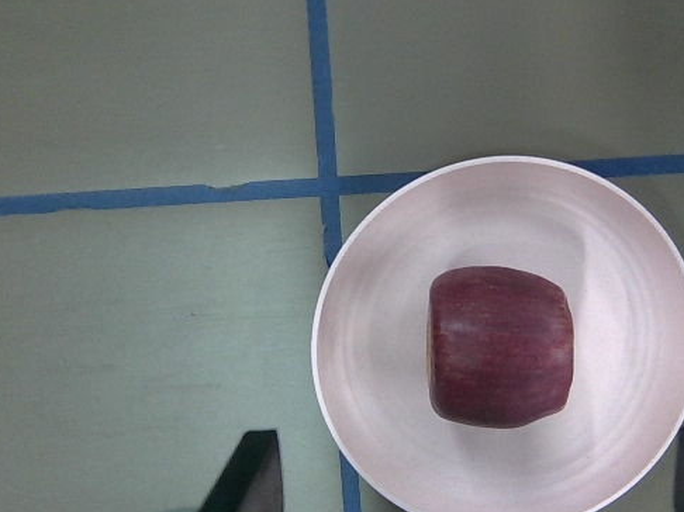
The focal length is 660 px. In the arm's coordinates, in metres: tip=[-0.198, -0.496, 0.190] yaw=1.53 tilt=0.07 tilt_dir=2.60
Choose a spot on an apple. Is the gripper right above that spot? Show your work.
Apple: pixel (500, 325)
Where the gripper would land: (453, 335)
Gap right in the picture ~ 0.020 m
Gap up in the picture ~ 0.004 m
Picture right, in the arm's axes = (cos(yaw), sin(yaw)) = (cos(1.53), sin(1.53)) = (0.041, 0.999)
Picture up, in the arm's axes = (-sin(yaw), cos(yaw)) = (-0.999, 0.041)
Move = gap right * picture right + gap up * picture up = 0.020 * (0.041, 0.999) + 0.004 * (-0.999, 0.041) = (-0.003, 0.020) m
Goal = tip + move = (-0.198, -0.496) + (-0.003, 0.020) = (-0.201, -0.476) m
Distance to move = sqrt((-0.003)**2 + 0.020**2) = 0.02022 m
Lined up (within 0.02 m)? 0.02022 >= 0.02, so no
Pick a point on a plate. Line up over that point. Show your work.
Plate: pixel (545, 218)
Where the gripper would land: (453, 335)
Gap right in the picture ~ 0.051 m
Gap up in the picture ~ 0.045 m
Picture right, in the arm's axes = (cos(yaw), sin(yaw)) = (cos(1.53), sin(1.53)) = (0.041, 0.999)
Picture up, in the arm's axes = (-sin(yaw), cos(yaw)) = (-0.999, 0.041)
Move = gap right * picture right + gap up * picture up = 0.051 * (0.041, 0.999) + 0.045 * (-0.999, 0.041) = (-0.043, 0.053) m
Goal = tip + move = (-0.198, -0.496) + (-0.043, 0.053) = (-0.241, -0.443) m
Distance to move = sqrt((-0.043)**2 + 0.053**2) = 0.068 m
Lined up before the move (within 0.02 m)? 0.068 >= 0.02, so no
